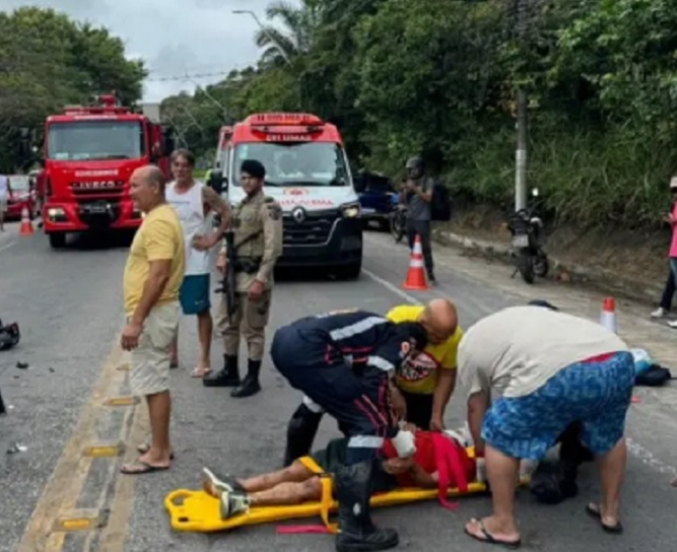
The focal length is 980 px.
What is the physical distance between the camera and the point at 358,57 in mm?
26325

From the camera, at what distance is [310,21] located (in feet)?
145

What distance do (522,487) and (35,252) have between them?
51.9 feet

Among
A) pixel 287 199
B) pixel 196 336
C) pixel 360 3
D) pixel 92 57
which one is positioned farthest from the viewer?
pixel 92 57

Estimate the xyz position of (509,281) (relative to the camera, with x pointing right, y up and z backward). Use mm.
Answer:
(2526, -83, -14452)

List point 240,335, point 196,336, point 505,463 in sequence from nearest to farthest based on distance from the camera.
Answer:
1. point 505,463
2. point 240,335
3. point 196,336

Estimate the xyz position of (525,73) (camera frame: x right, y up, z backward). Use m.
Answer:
(3.35, 3.63, -17.50)

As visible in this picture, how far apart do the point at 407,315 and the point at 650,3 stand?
864 cm

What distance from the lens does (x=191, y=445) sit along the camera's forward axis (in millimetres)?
6079

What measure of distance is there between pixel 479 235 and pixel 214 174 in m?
9.20

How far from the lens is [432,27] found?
21.5 m

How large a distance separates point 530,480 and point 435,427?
584 millimetres

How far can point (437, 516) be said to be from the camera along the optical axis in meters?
4.87

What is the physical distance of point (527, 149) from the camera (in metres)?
18.9

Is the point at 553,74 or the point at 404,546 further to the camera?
the point at 553,74

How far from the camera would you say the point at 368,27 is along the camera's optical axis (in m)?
23.6

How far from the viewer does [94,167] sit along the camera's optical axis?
18.9 metres

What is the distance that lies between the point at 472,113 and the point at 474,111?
0.52ft

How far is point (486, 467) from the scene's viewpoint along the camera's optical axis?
456 centimetres

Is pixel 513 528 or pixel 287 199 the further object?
pixel 287 199

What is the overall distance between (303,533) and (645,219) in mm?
10899

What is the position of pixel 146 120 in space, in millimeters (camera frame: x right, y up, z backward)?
(-3928, 3190, -20019)

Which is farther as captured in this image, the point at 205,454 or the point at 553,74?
the point at 553,74
